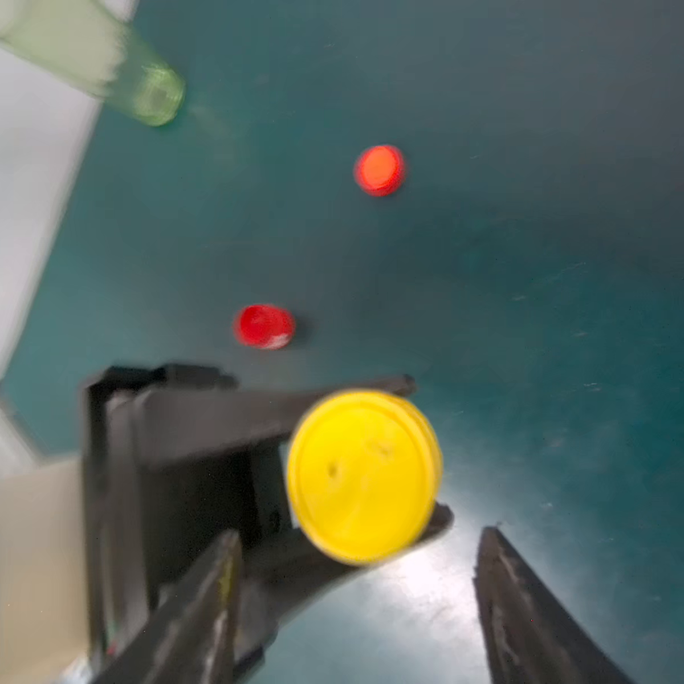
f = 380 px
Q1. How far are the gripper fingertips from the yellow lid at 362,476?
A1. 24 millimeters

